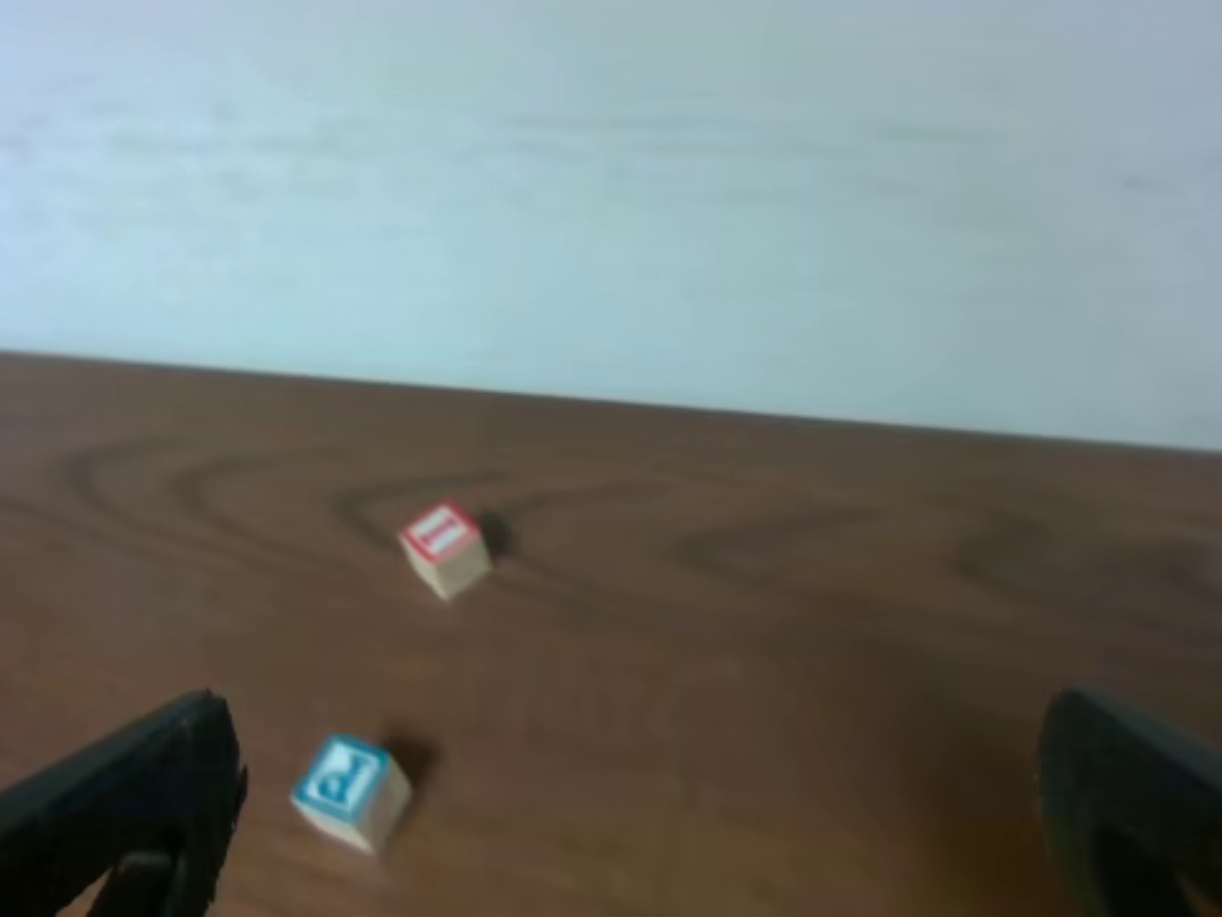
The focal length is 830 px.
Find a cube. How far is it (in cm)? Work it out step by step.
Pixel: (355, 790)
Edges: (310, 767), (397, 815)
Apparent span = √((397 − 310)² + (815 − 767)²) = 99 px
True span ≈ 3.9 cm
Distance from the camera = focal length × true span / apparent span = 830 × 3.9 / 99 = 32.7 cm
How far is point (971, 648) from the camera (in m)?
0.36
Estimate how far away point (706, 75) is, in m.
0.39
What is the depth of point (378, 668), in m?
0.39
